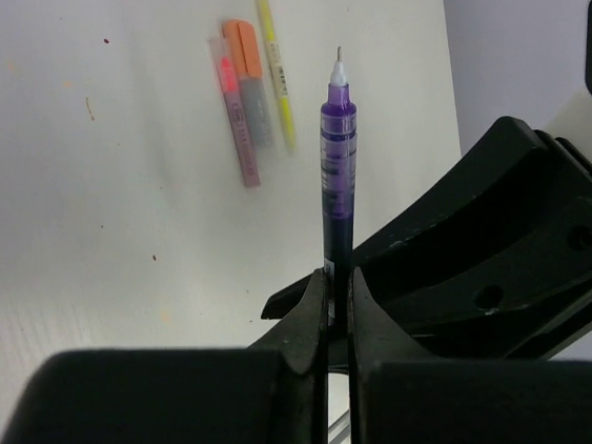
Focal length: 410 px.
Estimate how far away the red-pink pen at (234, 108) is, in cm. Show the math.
Real size ≈ 11.7 cm
Opposite edges: (217, 38), (254, 186)
Apparent size = √((254 - 217)² + (186 - 38)²) = 153 px
Distance from the camera = focal length × real size / apparent size = 410 × 11.7 / 153 = 31.4 cm
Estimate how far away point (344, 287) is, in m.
0.121
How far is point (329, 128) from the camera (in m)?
0.104
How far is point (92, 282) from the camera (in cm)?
23.9
